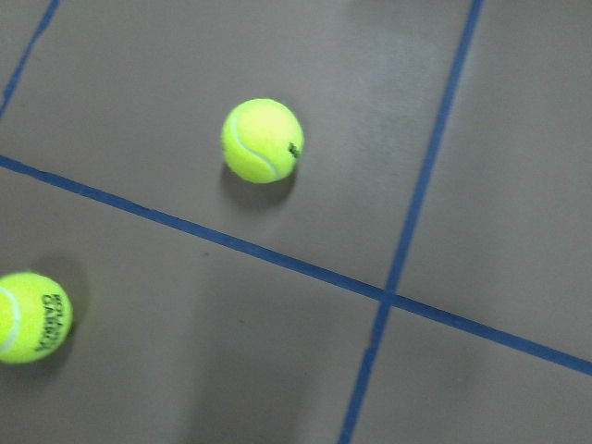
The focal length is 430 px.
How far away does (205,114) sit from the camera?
0.396 metres

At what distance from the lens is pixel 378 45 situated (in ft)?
1.311

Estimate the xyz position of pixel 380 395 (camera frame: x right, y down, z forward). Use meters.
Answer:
(0.067, 0.140, 0.343)

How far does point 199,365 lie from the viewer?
0.354 metres

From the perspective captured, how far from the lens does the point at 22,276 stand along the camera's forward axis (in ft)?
1.104

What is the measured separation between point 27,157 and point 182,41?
0.596 feet

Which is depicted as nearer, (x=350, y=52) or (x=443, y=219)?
(x=443, y=219)

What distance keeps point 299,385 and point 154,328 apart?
0.131 metres

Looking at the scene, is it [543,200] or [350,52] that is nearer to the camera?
[543,200]

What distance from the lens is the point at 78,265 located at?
376 millimetres

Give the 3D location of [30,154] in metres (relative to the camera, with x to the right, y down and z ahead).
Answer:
(-0.247, -0.061, 0.397)

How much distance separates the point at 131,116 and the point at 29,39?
5.48 inches

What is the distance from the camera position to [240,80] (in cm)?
40.0

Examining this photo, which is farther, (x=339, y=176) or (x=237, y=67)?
(x=237, y=67)

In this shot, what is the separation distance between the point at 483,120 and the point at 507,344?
19.2cm

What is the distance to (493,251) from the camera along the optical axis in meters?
0.359

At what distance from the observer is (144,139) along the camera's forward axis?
394 millimetres

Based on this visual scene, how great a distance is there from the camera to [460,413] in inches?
13.29

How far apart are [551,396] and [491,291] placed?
9.1cm

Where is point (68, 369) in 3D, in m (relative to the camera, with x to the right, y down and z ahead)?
(-0.192, 0.125, 0.359)
